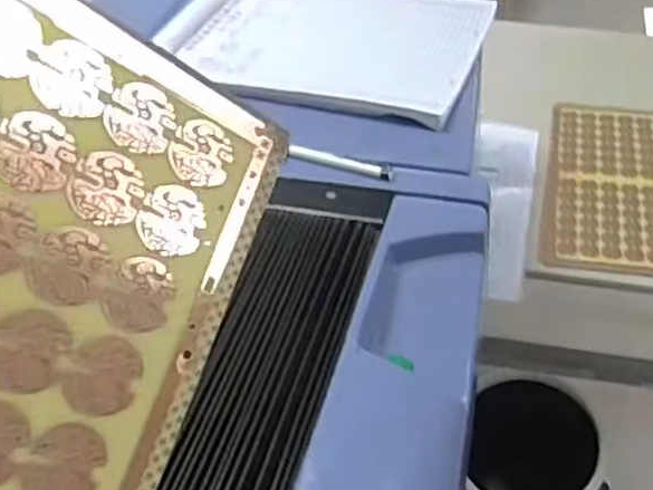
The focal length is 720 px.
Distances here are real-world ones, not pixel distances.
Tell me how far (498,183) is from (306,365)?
0.483 metres

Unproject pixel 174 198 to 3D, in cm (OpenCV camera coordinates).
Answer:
(-4.8, -1.6, 24.5)

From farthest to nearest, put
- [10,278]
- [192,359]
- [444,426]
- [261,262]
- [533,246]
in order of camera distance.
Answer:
[533,246] > [261,262] > [444,426] > [192,359] > [10,278]

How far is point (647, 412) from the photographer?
4.695ft

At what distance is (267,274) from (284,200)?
0.231ft

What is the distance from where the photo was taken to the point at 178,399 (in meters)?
0.238

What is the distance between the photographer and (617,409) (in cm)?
148.1

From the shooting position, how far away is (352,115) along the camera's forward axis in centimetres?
63.0

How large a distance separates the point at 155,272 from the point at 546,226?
0.660 m

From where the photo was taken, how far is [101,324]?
227mm

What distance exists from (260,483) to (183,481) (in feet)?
0.138

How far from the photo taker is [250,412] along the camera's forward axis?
455 mm

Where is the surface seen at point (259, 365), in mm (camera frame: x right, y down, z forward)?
(-40, 77, 476)

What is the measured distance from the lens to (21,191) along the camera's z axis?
8.62 inches

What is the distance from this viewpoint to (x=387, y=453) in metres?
0.445

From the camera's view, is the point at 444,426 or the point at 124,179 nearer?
the point at 124,179

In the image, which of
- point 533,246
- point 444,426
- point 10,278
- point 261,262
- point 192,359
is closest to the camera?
point 10,278

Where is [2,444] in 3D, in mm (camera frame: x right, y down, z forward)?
(-84, 52, 210)

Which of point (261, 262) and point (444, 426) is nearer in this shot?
point (444, 426)

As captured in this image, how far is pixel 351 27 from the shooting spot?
74.1cm

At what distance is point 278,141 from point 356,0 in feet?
1.859

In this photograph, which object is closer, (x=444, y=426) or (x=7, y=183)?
(x=7, y=183)

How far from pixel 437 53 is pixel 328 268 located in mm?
280
